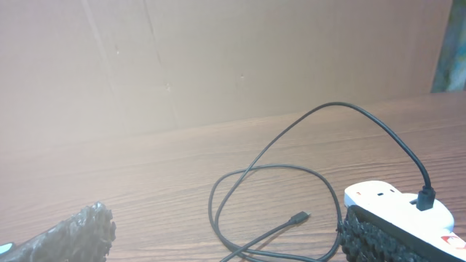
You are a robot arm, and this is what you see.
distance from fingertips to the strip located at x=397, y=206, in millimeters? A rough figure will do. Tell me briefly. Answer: 232 mm in a straight line.
